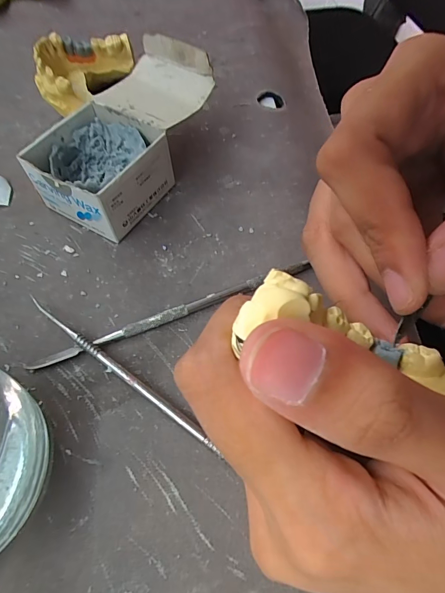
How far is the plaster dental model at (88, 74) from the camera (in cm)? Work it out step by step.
Edges: (35, 65), (134, 65)
True size ≈ 6.6 cm
Size in the image = 134 - 35 = 99 px
Focal length ≈ 370 px
Distance from the camera = focal length × true size / size in the image = 370 × 6.6 / 99 = 24.7 cm
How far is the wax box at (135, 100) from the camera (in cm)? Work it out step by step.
Edges: (183, 42), (65, 217)
True size ≈ 11.7 cm
Size in the image = √((183 - 65)² + (217 - 42)²) = 211 px
Distance from the camera = focal length × true size / size in the image = 370 × 11.7 / 211 = 20.5 cm
